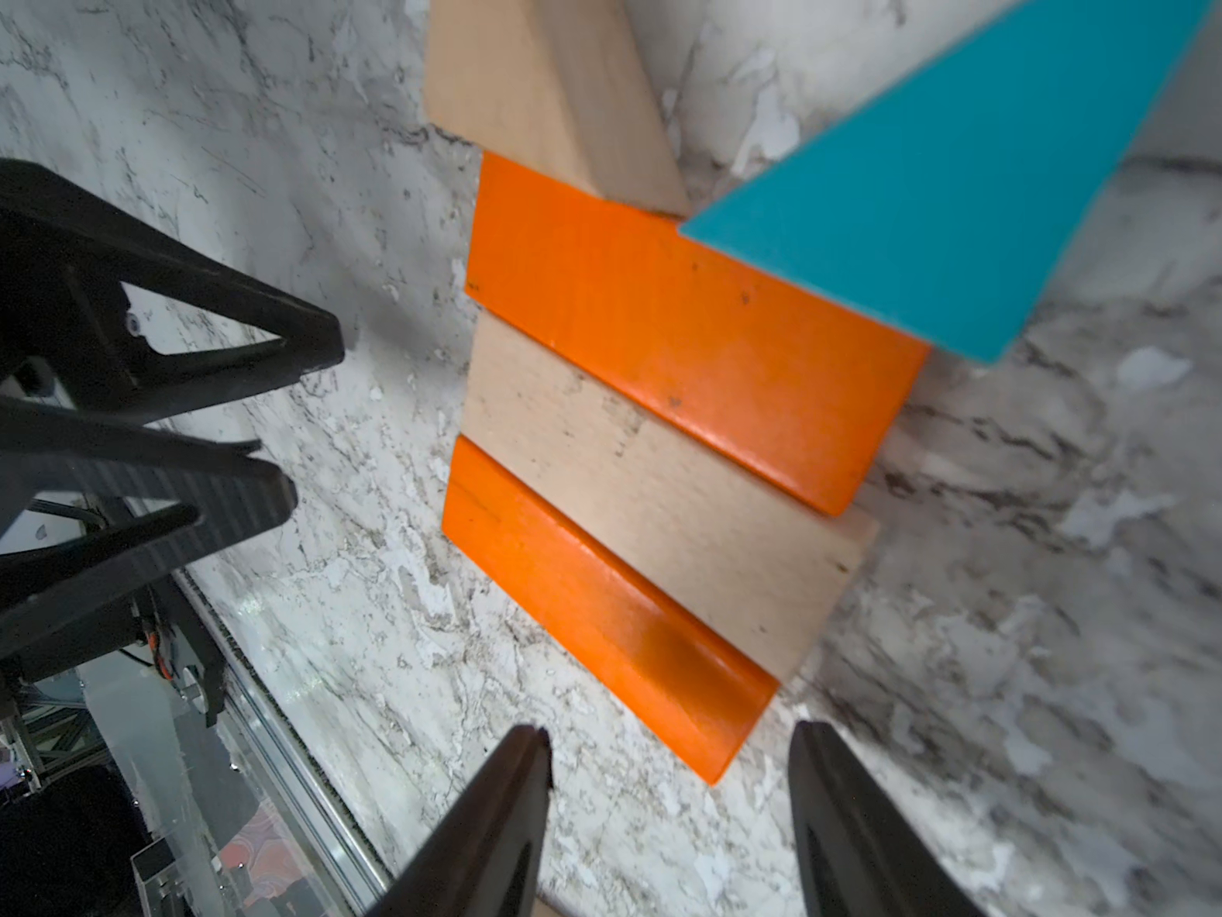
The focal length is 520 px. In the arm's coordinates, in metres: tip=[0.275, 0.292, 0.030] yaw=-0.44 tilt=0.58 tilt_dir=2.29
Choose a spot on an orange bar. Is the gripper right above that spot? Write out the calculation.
Orange bar: pixel (695, 689)
Where the gripper would land: (679, 731)
Gap right in the image ≈ 0.003 m
Gap up in the image ≈ 0.010 m
Image right, in the arm's axes = (cos(yaw), sin(yaw)) = (cos(-0.44), sin(-0.44)) = (0.905, -0.426)
Image up, in the arm's axes = (-sin(yaw), cos(yaw)) = (0.426, 0.905)
Move = gap right · image right + gap up · image up = 0.003 · (0.905, -0.426) + 0.010 · (0.426, 0.905) = (0.007, 0.008) m
New position = tip + move = (0.275, 0.292) + (0.007, 0.008) = (0.282, 0.300) m
Length of the move = √(0.007² + 0.008²) = 0.011 m
Lined up (within 0.02 m)? 0.011 < 0.02, so yes
